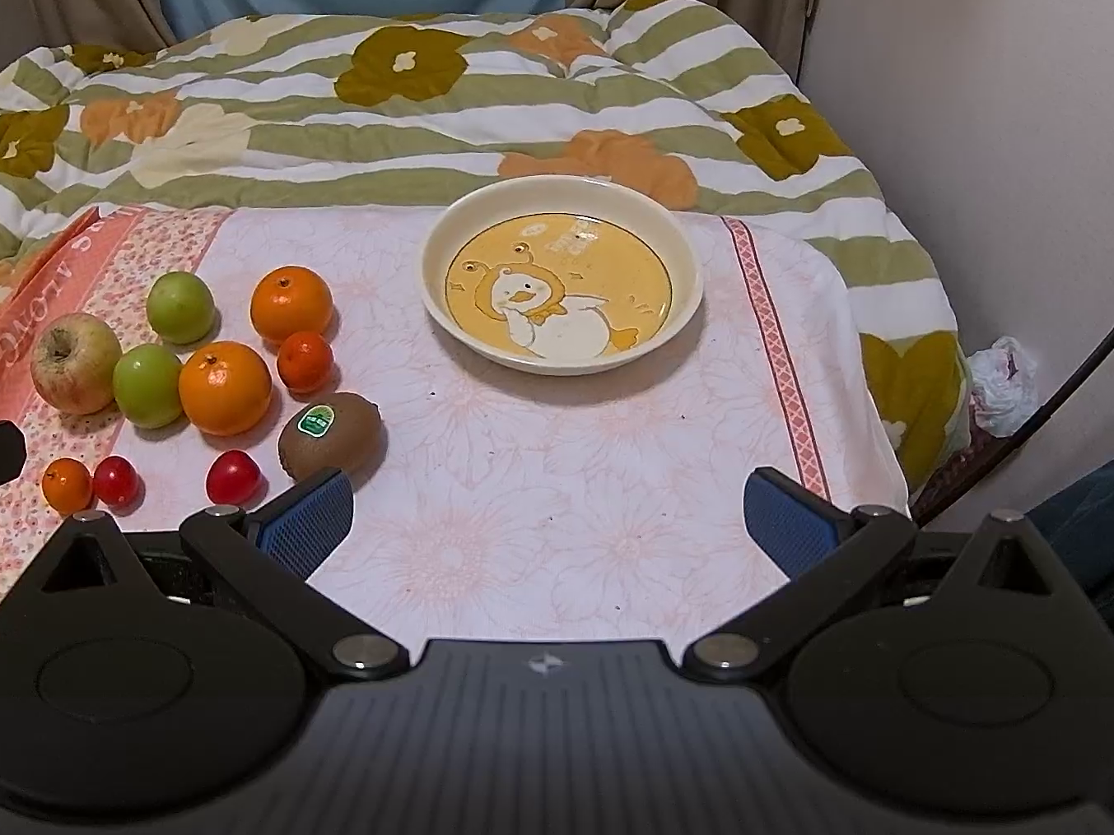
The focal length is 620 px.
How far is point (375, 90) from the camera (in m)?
1.002
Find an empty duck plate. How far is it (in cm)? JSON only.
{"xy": [687, 308], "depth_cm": 39.0}
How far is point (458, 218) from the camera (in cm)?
46.3
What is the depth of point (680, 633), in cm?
28.1
